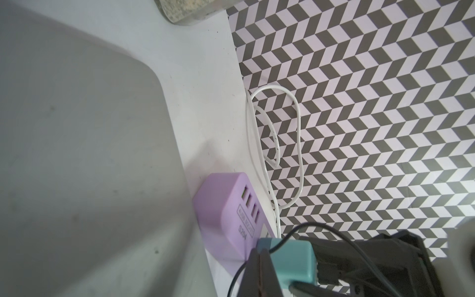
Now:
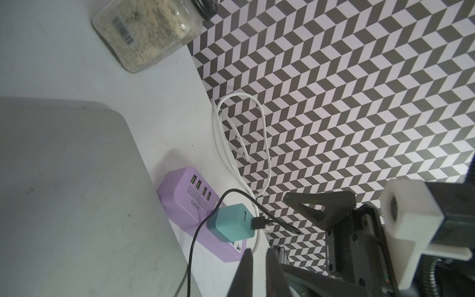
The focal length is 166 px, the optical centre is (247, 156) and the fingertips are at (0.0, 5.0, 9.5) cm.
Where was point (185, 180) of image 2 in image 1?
[236, 194]
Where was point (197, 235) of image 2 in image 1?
[238, 276]
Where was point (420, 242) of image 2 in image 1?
out of view
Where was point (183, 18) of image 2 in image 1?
out of view
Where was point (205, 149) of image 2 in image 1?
[240, 147]
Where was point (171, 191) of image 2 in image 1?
[217, 211]
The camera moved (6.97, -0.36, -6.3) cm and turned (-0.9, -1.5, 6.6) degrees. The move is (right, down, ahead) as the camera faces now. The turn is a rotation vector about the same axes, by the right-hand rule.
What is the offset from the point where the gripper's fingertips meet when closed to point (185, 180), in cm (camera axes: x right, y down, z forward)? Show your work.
Match in image 1: (236, 194)
Lens distortion: small
With the camera's turn undone = (236, 194) rotated by (0.9, 1.5, -6.6) degrees = (245, 192)
Parallax in x = 245 - 185 = 60 px
Pixels from centre = 245 - 247 = -2 px
Depth = (focal length * move right - pixels from centre * move ahead) / parallax = (166 * 6.97 - (-2) * (-6.3)) / 60 = (1157.02 - 12.6) / 60 = 1144.42 / 60 = 19.1 cm
Right of the camera: about -7.2 cm
Down from the camera: about 2.6 cm
Offset = (right, down, depth) - fingertips = (-7.2, 2.6, 19.1) - (0.0, 5.0, 9.5) = (-7.2, -2.4, 9.6) cm
If I closed now, would that point be between the fingertips? no
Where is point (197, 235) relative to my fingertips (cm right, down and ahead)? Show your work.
Match in image 1: (238, 276)
Lens distortion: small
With the camera's turn undone = (238, 276) rotated by (0.9, 1.5, -6.6) degrees = (256, 272)
Parallax in x = 256 - 197 = 59 px
Pixels from centre = 256 - 247 = 9 px
Depth = (focal length * move right - pixels from centre * move ahead) / parallax = (166 * 6.97 - 9 * (-6.3)) / 59 = (1157.02 - (-56.7)) / 59 = 1213.72 / 59 = 20.6 cm
Right of the camera: about -6.4 cm
Down from the camera: about 9.2 cm
Offset = (right, down, depth) - fingertips = (-6.4, 9.2, 20.6) - (0.0, 5.0, 9.5) = (-6.4, 4.2, 11.1) cm
If I closed now, would that point be between the fingertips? no
